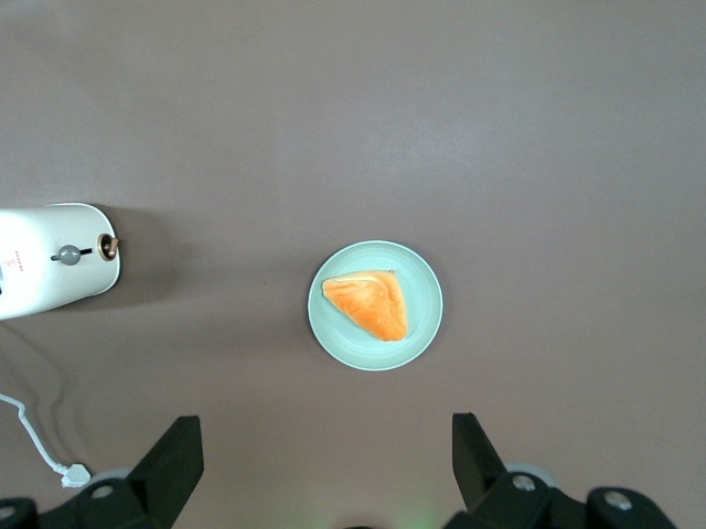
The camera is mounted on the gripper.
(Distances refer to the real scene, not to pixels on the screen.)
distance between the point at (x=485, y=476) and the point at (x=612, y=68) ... 685 mm
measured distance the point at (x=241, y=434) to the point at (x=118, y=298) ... 290 mm
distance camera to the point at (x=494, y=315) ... 657 mm
